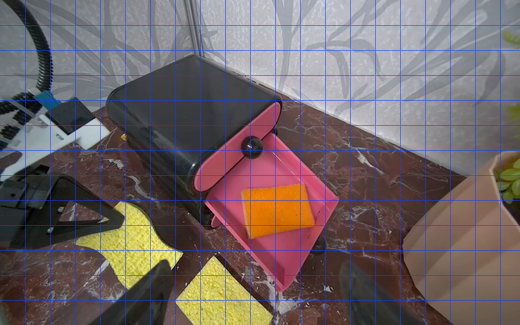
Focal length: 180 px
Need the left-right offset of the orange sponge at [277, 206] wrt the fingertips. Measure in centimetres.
4 cm to the right
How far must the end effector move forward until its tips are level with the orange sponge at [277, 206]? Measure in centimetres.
about 18 cm
